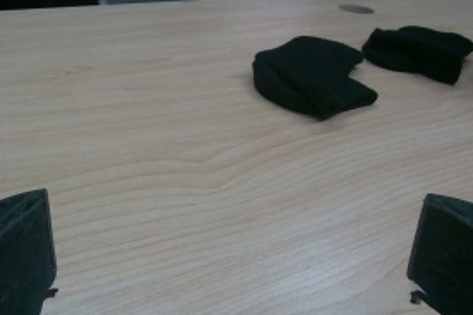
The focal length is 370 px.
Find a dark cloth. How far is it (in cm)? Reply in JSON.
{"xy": [425, 52], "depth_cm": 34.0}
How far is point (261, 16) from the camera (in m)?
0.475
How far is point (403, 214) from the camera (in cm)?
19.9
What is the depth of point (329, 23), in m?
0.466
